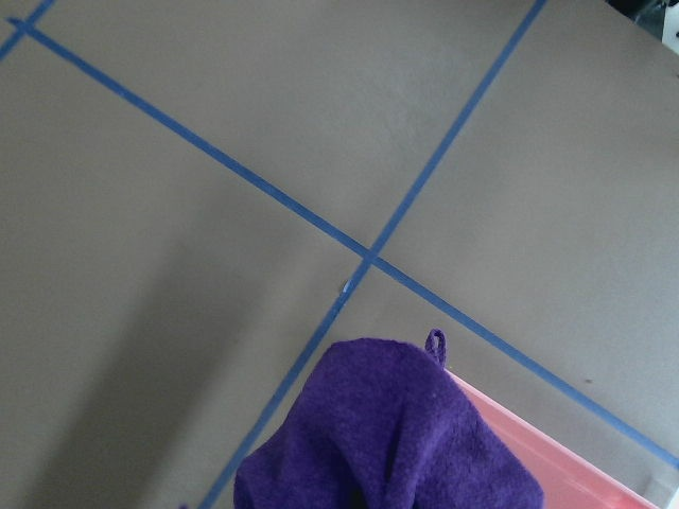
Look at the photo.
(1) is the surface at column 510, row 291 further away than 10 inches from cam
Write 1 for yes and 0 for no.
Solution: 1
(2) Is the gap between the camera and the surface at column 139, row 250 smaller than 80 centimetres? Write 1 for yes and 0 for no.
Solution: 1
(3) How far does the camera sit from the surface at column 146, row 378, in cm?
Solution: 45
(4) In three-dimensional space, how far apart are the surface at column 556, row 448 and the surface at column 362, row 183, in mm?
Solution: 327
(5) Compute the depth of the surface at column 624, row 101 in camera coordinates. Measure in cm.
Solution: 55
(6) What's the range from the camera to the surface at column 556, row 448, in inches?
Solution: 19
